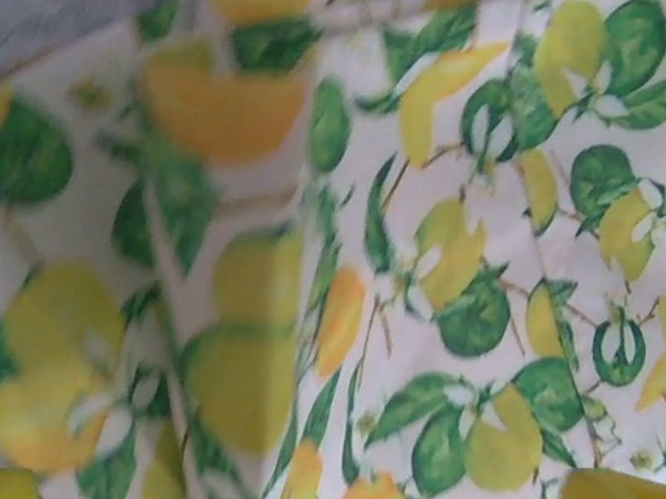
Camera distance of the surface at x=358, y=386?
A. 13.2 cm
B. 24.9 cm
A

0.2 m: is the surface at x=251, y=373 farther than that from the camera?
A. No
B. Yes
A

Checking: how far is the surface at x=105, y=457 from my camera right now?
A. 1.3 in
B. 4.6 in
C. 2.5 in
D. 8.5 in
B

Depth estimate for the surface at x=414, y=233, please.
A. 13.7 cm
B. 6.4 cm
A

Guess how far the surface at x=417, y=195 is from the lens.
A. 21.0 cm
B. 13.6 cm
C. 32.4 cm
B

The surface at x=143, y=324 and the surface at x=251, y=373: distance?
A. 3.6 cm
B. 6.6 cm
A

